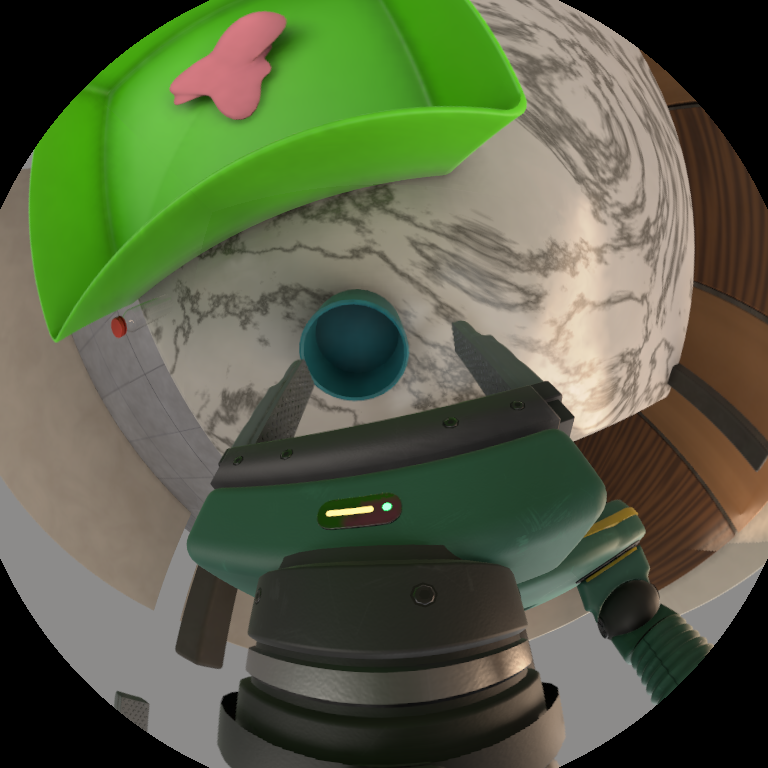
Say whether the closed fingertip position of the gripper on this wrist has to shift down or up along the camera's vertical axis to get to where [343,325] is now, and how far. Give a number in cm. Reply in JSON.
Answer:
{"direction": "up", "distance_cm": 3.8}

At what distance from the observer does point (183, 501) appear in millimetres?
1947

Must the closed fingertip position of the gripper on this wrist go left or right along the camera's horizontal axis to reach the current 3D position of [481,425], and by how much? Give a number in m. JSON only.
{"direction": "right", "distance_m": 0.029}

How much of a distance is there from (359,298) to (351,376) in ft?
0.32

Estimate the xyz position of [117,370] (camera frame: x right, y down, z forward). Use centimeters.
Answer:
(-201.8, -10.2, 115.9)

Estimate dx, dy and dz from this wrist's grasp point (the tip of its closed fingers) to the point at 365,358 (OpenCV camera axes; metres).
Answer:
(-0.017, -0.006, 0.089)

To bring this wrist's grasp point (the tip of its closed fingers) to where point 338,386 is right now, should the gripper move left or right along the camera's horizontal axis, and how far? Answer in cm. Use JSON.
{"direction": "left", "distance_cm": 4.2}

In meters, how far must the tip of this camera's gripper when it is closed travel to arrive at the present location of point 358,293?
0.07

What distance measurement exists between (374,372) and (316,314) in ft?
0.33

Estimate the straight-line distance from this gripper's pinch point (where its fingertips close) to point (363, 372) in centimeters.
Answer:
9.9

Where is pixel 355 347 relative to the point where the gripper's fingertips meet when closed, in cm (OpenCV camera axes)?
(-2.7, -1.7, 8.2)

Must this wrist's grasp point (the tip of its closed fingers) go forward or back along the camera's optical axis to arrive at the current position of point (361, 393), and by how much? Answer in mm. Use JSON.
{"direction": "forward", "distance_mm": 59}

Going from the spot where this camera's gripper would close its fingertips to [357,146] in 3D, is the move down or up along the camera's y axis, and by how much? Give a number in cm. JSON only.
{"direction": "up", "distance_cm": 10.6}

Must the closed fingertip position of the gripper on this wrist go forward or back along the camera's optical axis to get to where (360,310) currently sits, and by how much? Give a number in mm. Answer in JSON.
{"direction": "forward", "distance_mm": 63}

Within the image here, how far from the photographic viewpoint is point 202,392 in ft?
0.95

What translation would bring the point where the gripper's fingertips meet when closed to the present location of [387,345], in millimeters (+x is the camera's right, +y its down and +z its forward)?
(7, -19, 83)

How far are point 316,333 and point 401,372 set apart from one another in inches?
4.00

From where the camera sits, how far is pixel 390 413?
31.7cm

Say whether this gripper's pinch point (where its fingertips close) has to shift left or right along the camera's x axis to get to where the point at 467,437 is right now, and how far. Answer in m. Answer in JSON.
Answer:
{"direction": "right", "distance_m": 0.025}

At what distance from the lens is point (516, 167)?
17.1 cm
